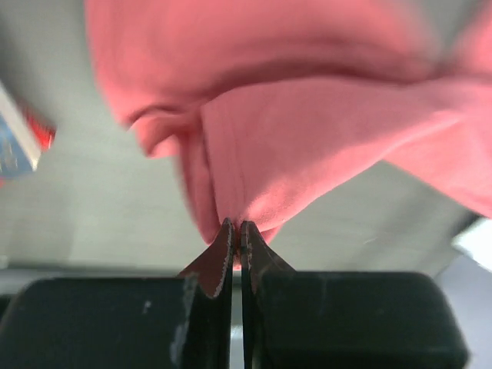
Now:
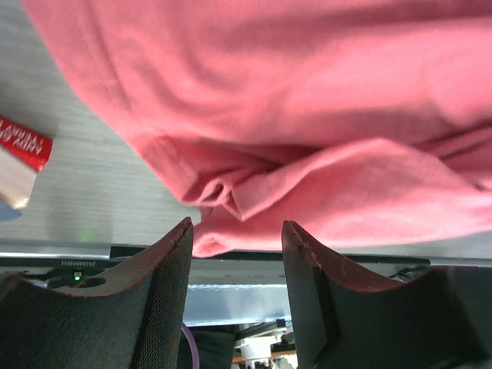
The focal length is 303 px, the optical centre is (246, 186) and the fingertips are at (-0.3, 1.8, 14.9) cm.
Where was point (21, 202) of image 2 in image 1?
[34, 161]
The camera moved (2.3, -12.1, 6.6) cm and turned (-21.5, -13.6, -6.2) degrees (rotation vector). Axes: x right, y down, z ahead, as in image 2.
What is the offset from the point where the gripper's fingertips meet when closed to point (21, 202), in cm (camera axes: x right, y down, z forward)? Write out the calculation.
Same point in image 1: (34, 161)
Lens distortion: small
Without the rotation = (34, 161) rotated by (21.5, 13.6, 6.2) degrees = (120, 28)
Shift in y = 28 - 202 = -174 px
Pixels from centre = 28 - 186 = -158 px
Depth = (focal length × move down - pixels from centre × move ahead) / shift = (303 × (-12.1) - (-158) × 6.6) / (-174) = (-3666.3 - (-1042.8)) / (-174) = -2623.5 / (-174) = 15.1 cm
Right of the camera ≈ -11.4 cm
Down from the camera ≈ 0.8 cm
Offset = (right, down, depth) - fingertips = (-11.4, 0.8, 15.1) - (-0.3, 1.8, 14.9) = (-11.1, -1.0, 0.2) cm
If I closed now, would that point be between the fingertips? no
